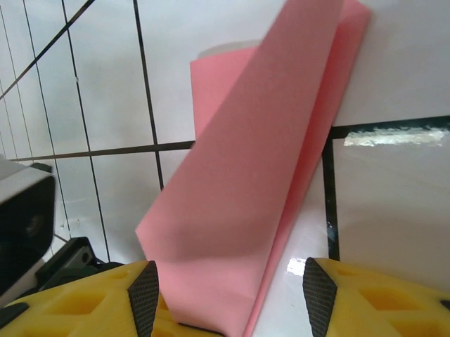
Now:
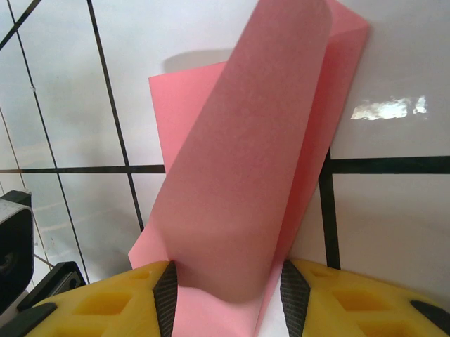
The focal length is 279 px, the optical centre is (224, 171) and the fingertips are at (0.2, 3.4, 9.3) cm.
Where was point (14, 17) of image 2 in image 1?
[67, 17]
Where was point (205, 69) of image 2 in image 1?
[237, 54]
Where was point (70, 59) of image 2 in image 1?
[112, 52]
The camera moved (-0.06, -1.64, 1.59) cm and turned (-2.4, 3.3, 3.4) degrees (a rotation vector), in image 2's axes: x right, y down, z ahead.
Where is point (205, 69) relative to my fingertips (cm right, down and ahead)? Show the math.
Same point in image 1: (237, 54)
Lens distortion: small
Without the rotation = (237, 54) rotated by (2.4, -3.3, -3.4) degrees = (214, 40)
Shift in y = 40 - 69 = -29 px
Pixels from centre = 40 - 171 = -131 px
Depth = (focal length * move down - pixels from centre * move ahead) / shift = (279 * (-1.64) - (-131) * 1.59) / (-29) = (-457.56 - (-208.29)) / (-29) = -249.27 / (-29) = 8.6 cm
Right of the camera = (x - centre x) * depth / focal length = (205 - 224) * 8.6 / 279 = -0.6 cm
Down from the camera = (y - centre y) * depth / focal length = (69 - 171) * 8.6 / 279 = -3.1 cm
Offset = (right, down, depth) - fingertips = (-0.6, -3.1, 8.6) - (0.2, 3.4, 9.3) = (-0.8, -6.5, -0.7) cm
Would closing now pinch that exact spot? no
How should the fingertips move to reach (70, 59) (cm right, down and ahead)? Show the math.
Same point in image 1: (112, 52)
Lens distortion: small
Without the rotation = (112, 52) rotated by (2.4, -3.3, -3.4) degrees = (83, 42)
Shift in y = 42 - 59 = -17 px
Pixels from centre = 42 - 171 = -129 px
Depth = (focal length * move down - pixels from centre * move ahead) / shift = (279 * (-1.64) - (-129) * 1.59) / (-17) = (-457.56 - (-205.11)) / (-17) = -252.45 / (-17) = 14.8 cm
Right of the camera = (x - centre x) * depth / focal length = (70 - 224) * 14.8 / 279 = -8.2 cm
Down from the camera = (y - centre y) * depth / focal length = (59 - 171) * 14.8 / 279 = -5.9 cm
Offset = (right, down, depth) - fingertips = (-8.2, -5.9, 14.8) - (0.2, 3.4, 9.3) = (-8.4, -9.3, 5.5) cm
Would closing now pinch that exact spot? no
